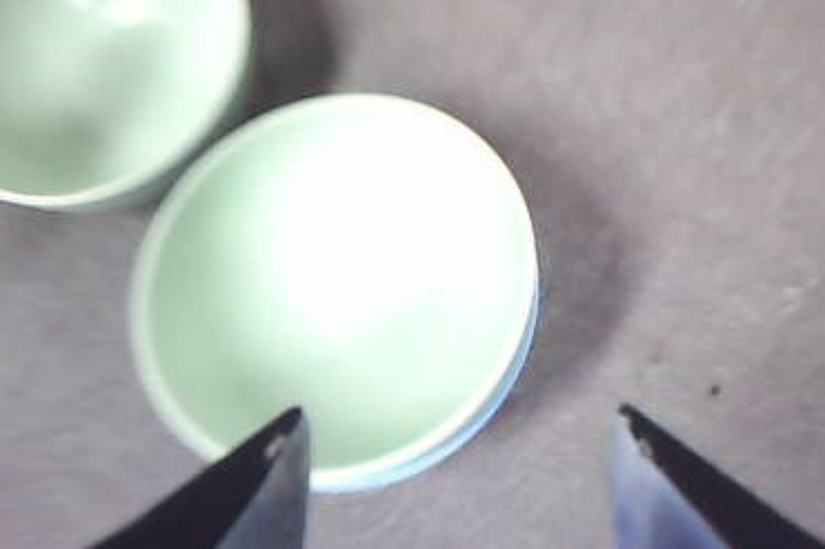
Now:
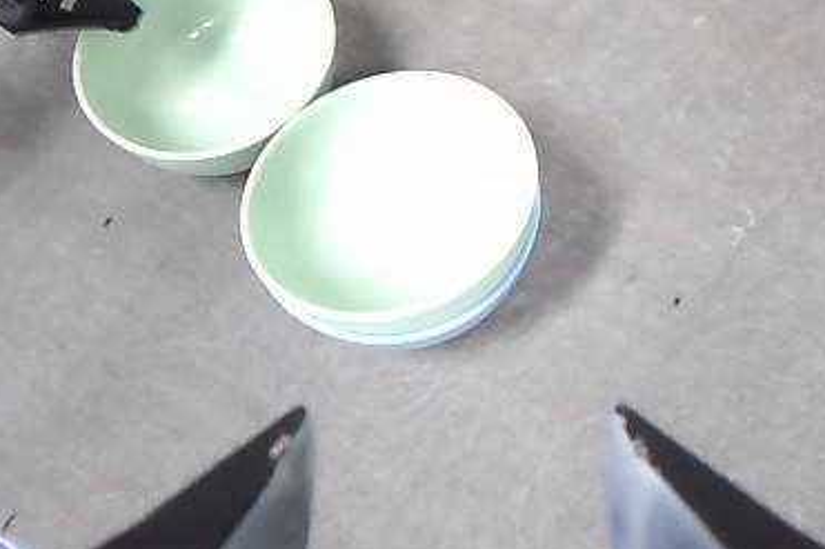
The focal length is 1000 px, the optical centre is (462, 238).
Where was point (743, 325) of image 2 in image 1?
[801, 428]
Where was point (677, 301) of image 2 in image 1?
[714, 390]
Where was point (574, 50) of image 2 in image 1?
[581, 29]
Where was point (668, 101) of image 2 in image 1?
[704, 105]
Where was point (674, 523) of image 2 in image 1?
on the gripper
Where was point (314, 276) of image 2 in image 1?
[244, 371]
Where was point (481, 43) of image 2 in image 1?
[458, 18]
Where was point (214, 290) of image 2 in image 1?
[122, 365]
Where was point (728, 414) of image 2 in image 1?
out of view
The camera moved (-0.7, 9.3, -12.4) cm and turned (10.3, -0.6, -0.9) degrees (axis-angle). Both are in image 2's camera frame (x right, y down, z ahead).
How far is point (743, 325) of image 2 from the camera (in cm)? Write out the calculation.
In image 1: (801, 428)
Lens distortion: small
Without the rotation = (801, 428) rotated by (-10.3, 0.6, 0.9) degrees = (827, 630)
Parallax in y = 630 - 325 = 305 px
Pixels from centre = 630 - 238 = 392 px
Depth = (focal length × move down - pixels from centre × move ahead) / parallax = (1000 × 9.3 - 392 × (-12.4)) / 305 = (9300 - (-4860.8)) / 305 = 14160.8 / 305 = 46.4 cm
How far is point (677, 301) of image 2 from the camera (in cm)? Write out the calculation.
In image 1: (714, 390)
Lens distortion: small
Without the rotation = (714, 390) rotated by (-10.3, 0.6, 0.9) degrees = (733, 586)
Parallax in y = 586 - 301 = 285 px
Pixels from centre = 586 - 238 = 348 px
Depth = (focal length × move down - pixels from centre × move ahead) / parallax = (1000 × 9.3 - 348 × (-12.4)) / 285 = (9300 - (-4315.2)) / 285 = 13615.2 / 285 = 47.8 cm
